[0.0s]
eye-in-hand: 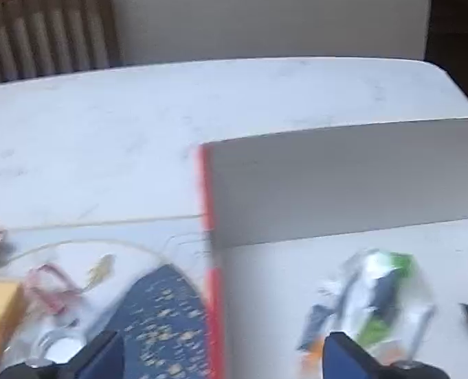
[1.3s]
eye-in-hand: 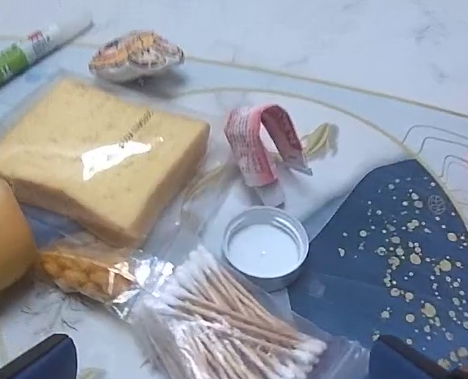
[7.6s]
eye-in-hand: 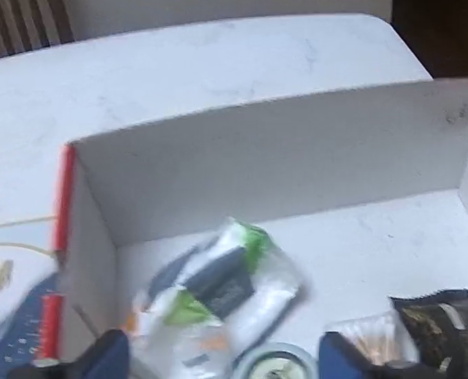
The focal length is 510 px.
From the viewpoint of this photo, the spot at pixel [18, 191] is 448 mm away.
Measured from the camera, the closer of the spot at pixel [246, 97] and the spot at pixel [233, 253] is the spot at pixel [233, 253].
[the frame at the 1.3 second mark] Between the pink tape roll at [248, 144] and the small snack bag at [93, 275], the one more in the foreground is the small snack bag.
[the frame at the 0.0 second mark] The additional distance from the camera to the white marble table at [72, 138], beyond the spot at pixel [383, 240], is 157 mm.
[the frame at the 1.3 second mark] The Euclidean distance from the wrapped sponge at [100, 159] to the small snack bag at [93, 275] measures 69 mm.
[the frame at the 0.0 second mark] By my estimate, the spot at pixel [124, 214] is 471 mm from the camera.
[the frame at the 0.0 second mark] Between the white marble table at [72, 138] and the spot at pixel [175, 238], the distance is 215 mm.
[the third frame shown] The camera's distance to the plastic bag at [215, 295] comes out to 301 mm.
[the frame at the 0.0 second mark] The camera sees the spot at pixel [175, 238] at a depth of 446 mm.
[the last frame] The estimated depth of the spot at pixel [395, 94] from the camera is 319 mm.
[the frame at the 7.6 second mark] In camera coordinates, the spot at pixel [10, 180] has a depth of 460 mm.
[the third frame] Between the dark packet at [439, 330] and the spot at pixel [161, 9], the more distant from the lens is the spot at pixel [161, 9].
